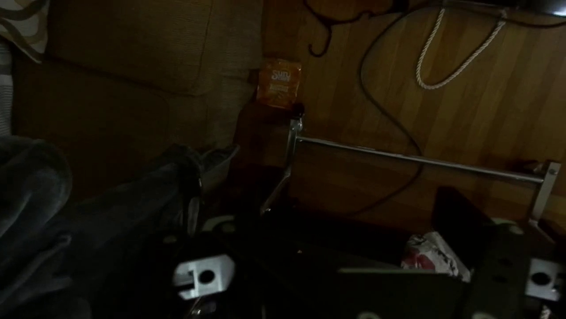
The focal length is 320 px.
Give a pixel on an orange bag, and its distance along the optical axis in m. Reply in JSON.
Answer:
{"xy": [279, 84], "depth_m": 1.013}

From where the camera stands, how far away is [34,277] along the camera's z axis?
0.276 metres

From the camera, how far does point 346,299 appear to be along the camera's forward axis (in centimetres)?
7.4

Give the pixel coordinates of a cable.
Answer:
(384, 111)

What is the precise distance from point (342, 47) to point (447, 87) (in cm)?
32.3

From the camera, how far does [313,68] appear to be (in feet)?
3.254

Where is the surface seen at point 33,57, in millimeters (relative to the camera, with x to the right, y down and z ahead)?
(-546, -223, 705)

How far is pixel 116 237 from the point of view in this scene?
37.3 cm

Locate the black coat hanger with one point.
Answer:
(336, 21)

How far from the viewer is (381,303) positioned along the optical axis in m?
0.079

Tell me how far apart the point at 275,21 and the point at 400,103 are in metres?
0.448

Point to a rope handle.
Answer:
[419,72]

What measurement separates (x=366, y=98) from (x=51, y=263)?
87.6 centimetres

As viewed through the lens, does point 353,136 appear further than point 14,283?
Yes

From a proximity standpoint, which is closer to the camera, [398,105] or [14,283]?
[14,283]

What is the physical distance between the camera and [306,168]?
3.586 feet

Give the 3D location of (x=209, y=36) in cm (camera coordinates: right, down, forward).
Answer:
(-14.7, -23.9, 62.8)

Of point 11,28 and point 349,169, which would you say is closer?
point 11,28

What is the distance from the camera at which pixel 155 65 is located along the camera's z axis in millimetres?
628

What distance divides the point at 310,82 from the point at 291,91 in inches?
2.64

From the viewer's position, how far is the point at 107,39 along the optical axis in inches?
24.74
